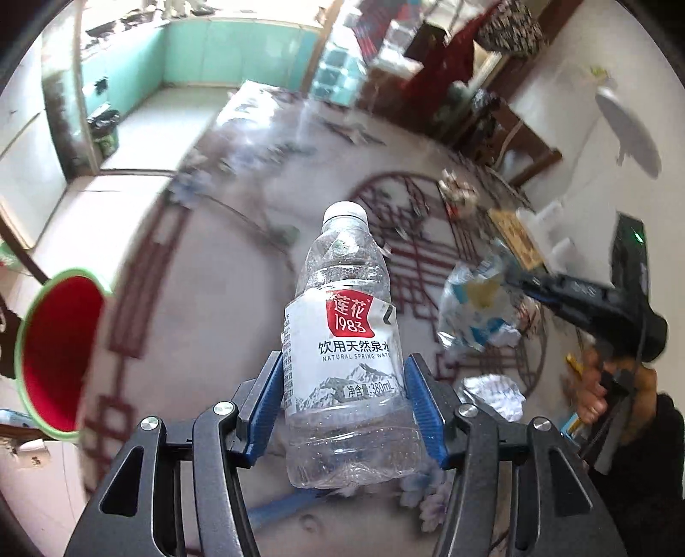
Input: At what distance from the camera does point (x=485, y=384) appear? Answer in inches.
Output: about 9.6 inches
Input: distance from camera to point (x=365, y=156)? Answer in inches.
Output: about 16.8 inches
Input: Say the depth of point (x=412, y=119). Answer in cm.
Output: about 95.7 centimetres
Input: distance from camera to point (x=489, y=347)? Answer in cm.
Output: about 32.1 centimetres
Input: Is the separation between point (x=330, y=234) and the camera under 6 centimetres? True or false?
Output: false
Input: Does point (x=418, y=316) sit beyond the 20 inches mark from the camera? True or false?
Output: false
